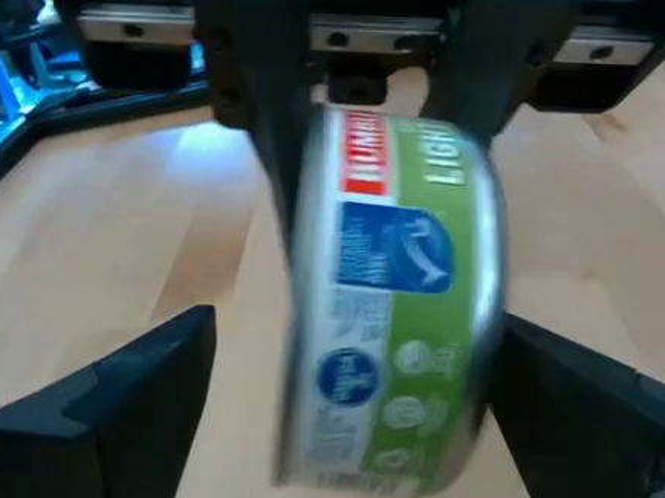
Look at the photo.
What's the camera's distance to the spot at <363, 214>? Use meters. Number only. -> 0.093
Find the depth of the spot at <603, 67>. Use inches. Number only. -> 6.4
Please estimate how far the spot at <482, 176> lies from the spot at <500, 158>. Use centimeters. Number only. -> 24.3
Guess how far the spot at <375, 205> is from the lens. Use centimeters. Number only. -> 9.4
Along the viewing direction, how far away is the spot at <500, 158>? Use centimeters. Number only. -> 32.7
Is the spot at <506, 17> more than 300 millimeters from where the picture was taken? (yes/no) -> no
